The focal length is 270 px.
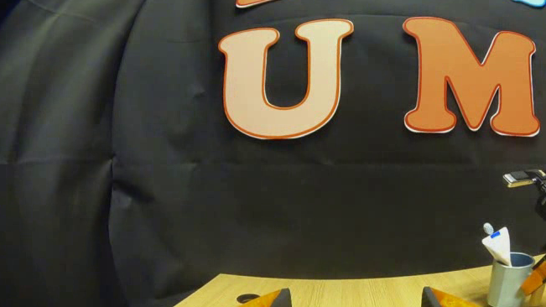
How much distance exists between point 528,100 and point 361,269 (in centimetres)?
67.5

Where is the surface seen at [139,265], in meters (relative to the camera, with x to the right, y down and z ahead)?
(-0.378, 0.307, 0.592)

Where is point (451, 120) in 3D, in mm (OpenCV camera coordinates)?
(389, -95, 497)

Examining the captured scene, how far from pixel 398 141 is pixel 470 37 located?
0.359 meters

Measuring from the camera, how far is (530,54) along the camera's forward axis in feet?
1.344

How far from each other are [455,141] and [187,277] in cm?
81.5

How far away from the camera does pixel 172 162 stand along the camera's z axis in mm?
659

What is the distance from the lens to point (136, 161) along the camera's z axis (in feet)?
1.980

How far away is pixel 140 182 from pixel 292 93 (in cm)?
43.6

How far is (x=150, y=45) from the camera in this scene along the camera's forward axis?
62.4cm

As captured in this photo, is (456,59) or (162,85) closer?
(456,59)

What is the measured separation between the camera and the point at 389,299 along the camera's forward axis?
1.551 feet

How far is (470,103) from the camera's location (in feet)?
1.574

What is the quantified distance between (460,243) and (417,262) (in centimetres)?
12.9

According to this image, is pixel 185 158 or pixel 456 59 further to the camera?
pixel 185 158

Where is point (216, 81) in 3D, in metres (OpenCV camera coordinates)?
(-0.155, -0.209, 0.670)

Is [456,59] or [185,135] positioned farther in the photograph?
[185,135]

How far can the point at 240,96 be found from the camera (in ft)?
2.051

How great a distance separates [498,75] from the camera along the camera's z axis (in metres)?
0.449

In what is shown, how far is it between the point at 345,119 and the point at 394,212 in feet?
0.883

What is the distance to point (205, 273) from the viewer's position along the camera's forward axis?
2.260 ft
